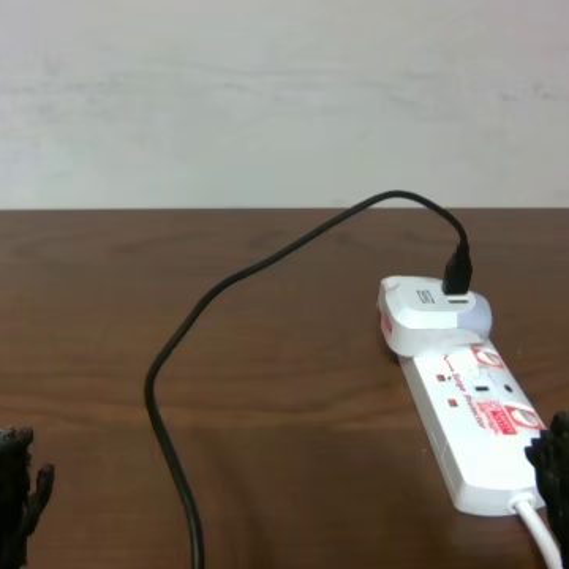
Operator: How much more must the gripper move forward for its fingers to be level with the white adapter, in inches? Return JSON.
Robot: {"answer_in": 9.0}
Operator: Please estimate how far the socket lies ahead of the gripper tips along its pointing axis. (Unit: inches) Return JSON.
Robot: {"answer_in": 6.7}
Operator: Looking down from my wrist, is the white adapter off to my left? Return JSON.
Robot: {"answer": false}
Operator: The socket sideways from the fingers: how far, in inches? Return JSON. Use signs: + is left.
Robot: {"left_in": -4.7}
